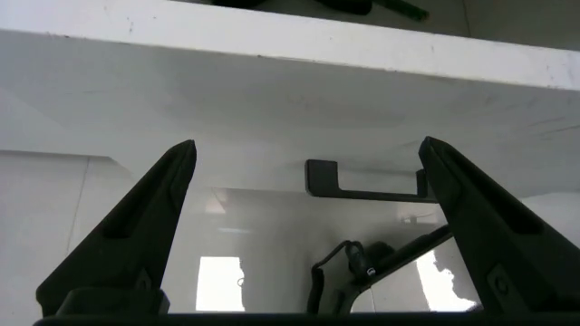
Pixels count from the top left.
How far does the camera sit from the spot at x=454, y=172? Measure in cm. I'd estimate 10.7 cm.
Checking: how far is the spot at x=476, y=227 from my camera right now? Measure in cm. Estimated at 9.6 cm.
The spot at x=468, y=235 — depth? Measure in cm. I'd estimate 10.0 cm.
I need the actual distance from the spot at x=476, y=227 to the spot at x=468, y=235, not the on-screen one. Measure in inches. Straight line: 0.2 in.
